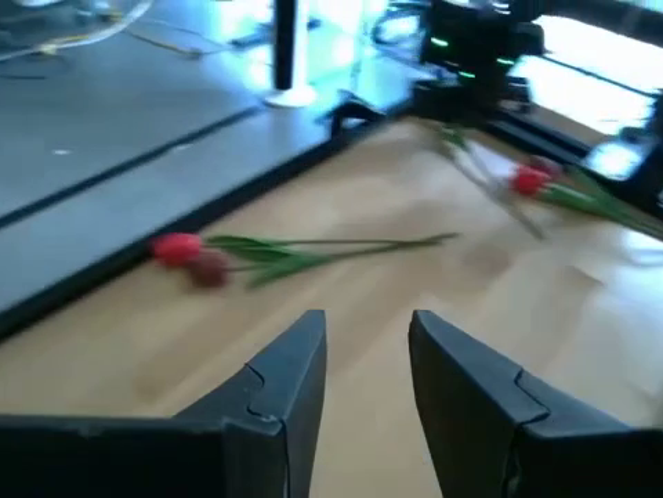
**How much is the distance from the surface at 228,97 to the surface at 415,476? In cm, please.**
232.6

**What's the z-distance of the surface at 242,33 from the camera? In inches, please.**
115.0

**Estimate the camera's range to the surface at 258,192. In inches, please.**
22.5

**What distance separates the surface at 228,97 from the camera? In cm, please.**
237.3

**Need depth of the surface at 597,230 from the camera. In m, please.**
0.611

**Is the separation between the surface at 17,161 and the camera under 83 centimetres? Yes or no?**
No

